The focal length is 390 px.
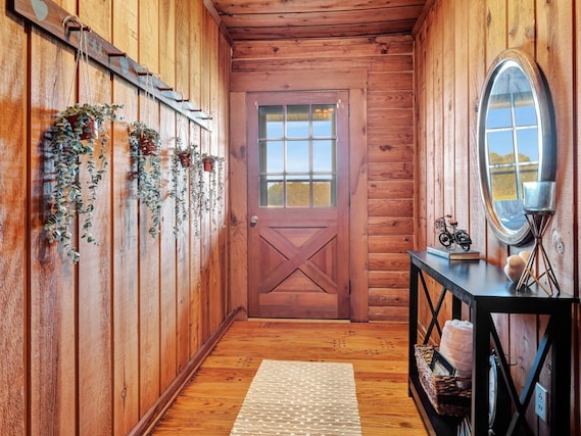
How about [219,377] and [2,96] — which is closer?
[2,96]

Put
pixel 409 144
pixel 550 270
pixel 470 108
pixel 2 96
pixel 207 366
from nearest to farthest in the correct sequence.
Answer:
1. pixel 2 96
2. pixel 550 270
3. pixel 470 108
4. pixel 207 366
5. pixel 409 144

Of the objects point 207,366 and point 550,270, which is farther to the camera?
point 207,366

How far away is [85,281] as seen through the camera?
1.35 metres

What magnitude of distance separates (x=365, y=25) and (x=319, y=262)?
2111mm

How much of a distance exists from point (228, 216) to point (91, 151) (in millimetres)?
2366

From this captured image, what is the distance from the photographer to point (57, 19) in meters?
1.18

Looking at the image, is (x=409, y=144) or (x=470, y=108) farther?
(x=409, y=144)

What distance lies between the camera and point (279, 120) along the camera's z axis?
3594 millimetres

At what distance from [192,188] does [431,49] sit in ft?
6.74

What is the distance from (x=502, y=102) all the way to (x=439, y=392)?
128 centimetres

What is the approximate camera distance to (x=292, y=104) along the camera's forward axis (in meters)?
3.56

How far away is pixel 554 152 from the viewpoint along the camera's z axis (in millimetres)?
1311

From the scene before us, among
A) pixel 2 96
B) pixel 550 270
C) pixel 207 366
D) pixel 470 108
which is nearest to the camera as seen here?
pixel 2 96

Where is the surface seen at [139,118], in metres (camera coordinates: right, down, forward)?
(-0.67, -0.44, 1.74)

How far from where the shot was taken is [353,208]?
3.51m

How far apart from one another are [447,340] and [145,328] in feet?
4.57

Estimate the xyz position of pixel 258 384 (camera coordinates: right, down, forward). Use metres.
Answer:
(-0.19, 0.98, 2.30)

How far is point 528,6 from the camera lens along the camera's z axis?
1.49m

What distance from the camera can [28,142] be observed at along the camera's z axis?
1.08 m

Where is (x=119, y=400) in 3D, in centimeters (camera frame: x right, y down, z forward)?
(-70, 75, 160)

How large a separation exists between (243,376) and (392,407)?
2.99ft

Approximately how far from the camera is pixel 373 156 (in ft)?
11.5
